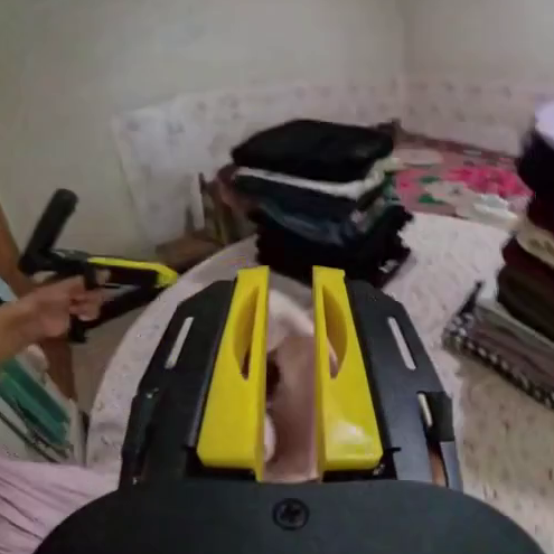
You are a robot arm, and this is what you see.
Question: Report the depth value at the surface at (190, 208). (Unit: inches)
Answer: It's roughly 85.1 inches from the lens.

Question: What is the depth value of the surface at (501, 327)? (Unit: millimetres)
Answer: Roughly 475 millimetres from the viewpoint.

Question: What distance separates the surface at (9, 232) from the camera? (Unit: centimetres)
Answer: That's 157.4 centimetres.

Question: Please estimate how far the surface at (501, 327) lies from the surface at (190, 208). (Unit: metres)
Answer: That's roughly 2.058 metres.

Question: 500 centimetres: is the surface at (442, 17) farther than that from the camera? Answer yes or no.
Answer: no

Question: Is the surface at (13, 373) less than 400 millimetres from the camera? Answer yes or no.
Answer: no

